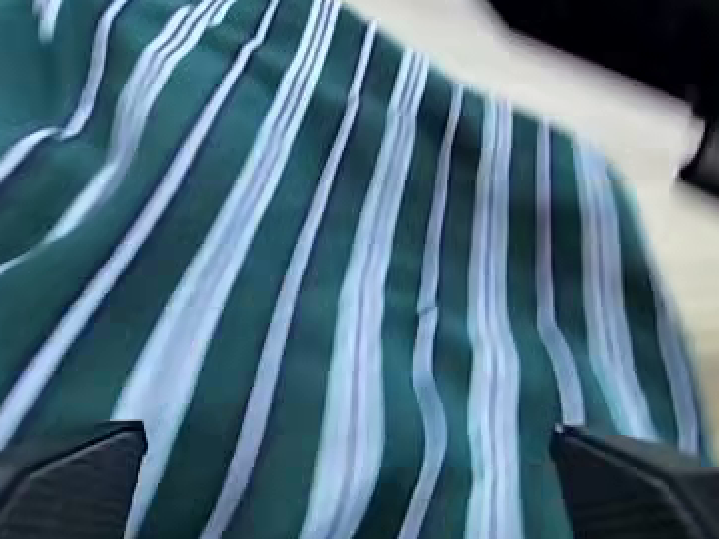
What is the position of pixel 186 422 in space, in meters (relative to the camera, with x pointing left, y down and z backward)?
(0.034, 0.030, -0.115)

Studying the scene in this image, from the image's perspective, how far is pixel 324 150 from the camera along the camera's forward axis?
193 mm

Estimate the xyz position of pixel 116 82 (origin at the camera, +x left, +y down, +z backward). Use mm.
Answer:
(68, -51, -178)

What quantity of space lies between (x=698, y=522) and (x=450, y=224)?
0.472 ft

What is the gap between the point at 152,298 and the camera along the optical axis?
0.13 meters

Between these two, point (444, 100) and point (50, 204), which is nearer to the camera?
point (50, 204)

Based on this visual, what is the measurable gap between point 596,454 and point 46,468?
7.1cm

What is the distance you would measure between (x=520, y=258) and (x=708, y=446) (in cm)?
7.8

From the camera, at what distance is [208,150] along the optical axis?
6.73 inches

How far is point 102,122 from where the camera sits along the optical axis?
0.17 m

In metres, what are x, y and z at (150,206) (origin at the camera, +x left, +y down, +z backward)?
(0.051, -0.015, -0.150)

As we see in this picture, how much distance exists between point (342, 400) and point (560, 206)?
0.422ft

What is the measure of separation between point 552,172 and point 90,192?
0.16m

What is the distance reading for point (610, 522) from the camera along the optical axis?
0.08 metres

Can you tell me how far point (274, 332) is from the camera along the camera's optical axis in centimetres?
14.0

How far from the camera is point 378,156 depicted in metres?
0.20

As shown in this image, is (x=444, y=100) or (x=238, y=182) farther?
(x=444, y=100)

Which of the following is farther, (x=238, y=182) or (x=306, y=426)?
(x=238, y=182)

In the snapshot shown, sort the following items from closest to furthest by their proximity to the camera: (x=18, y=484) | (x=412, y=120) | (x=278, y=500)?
1. (x=18, y=484)
2. (x=278, y=500)
3. (x=412, y=120)

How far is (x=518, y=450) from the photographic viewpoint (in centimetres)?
13.6

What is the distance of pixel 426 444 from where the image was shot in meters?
0.13

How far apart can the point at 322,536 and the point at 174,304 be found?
0.200 ft

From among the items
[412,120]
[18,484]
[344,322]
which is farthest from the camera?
[412,120]
